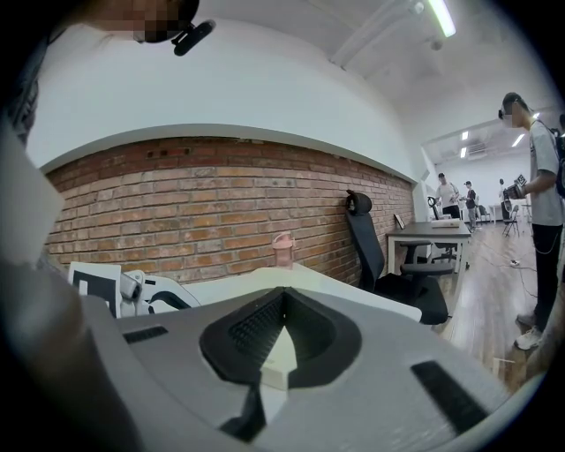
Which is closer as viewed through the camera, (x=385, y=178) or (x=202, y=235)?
(x=202, y=235)

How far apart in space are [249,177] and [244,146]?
0.180 m

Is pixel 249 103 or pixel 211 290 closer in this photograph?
pixel 211 290

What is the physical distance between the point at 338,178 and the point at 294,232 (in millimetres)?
551

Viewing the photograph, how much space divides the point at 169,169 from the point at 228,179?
291mm

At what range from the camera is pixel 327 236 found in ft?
2.779

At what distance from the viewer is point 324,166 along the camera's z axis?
87.1 centimetres

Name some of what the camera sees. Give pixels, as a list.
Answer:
- folder [277,358]

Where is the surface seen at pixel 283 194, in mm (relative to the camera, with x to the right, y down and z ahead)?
(-8, -154, 725)

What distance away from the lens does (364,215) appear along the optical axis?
2.986 ft

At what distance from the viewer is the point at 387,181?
51.98 inches

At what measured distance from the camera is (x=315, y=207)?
2.668 feet

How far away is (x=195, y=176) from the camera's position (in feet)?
1.754

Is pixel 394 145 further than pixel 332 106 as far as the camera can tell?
Yes

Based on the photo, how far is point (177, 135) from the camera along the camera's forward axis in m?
0.443

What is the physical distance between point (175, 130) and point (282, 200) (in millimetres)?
624

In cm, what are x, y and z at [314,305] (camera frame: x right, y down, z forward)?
(1.9, 5.4, 7.8)

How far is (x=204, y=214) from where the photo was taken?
548 millimetres
